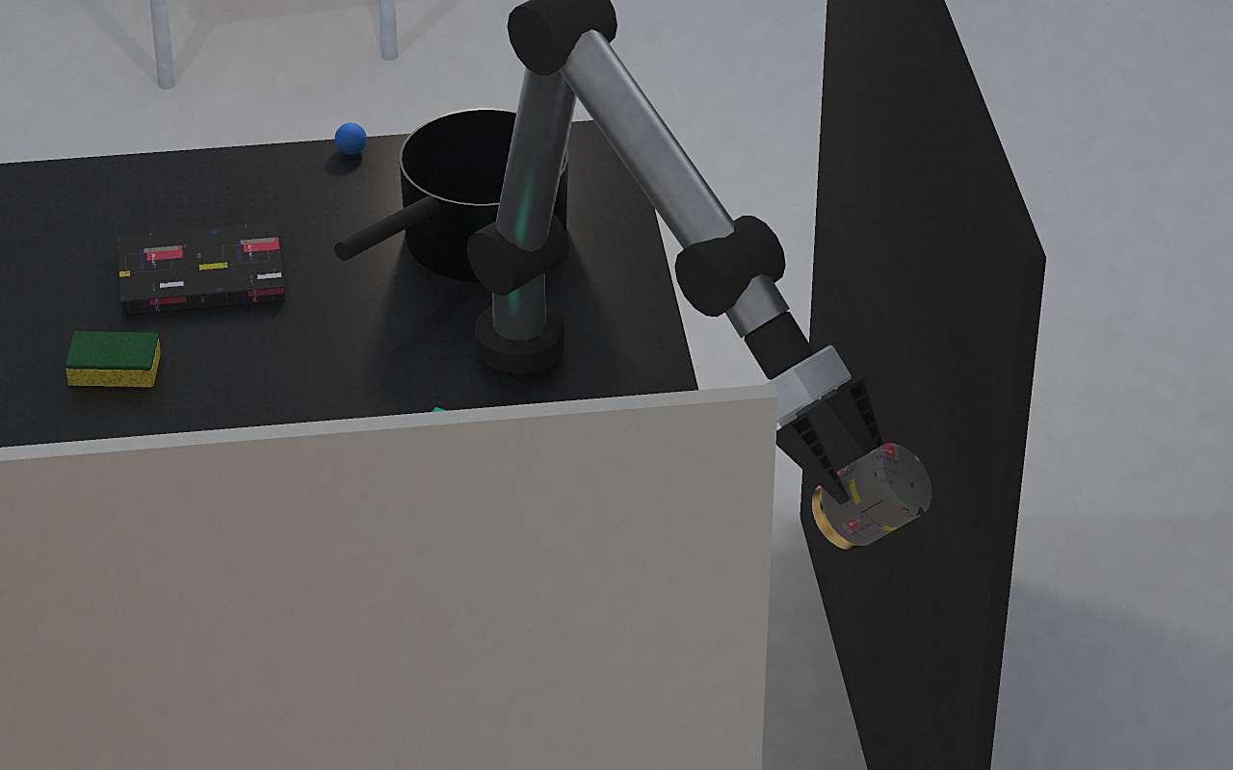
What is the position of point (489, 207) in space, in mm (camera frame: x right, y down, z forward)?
(-147, -206, 3719)

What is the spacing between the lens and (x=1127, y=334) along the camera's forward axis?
4.874 metres

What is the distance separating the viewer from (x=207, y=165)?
3.977m

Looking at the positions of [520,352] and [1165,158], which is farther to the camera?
[1165,158]

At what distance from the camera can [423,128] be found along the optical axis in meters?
3.844

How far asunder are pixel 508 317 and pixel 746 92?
182.7 centimetres

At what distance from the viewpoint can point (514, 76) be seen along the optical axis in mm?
5416

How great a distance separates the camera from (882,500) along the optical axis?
3257mm

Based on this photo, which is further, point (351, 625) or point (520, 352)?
point (520, 352)

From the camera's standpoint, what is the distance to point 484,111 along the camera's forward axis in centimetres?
387.0

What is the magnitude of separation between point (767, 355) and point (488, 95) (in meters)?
2.154

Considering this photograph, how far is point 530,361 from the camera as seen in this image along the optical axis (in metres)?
3.644

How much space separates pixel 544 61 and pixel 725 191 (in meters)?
1.849

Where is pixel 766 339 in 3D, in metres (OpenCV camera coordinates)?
(0.154, -0.047, 3.294)

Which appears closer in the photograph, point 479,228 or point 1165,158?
point 479,228

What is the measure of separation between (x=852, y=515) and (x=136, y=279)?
0.972m

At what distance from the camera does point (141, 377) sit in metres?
3.627
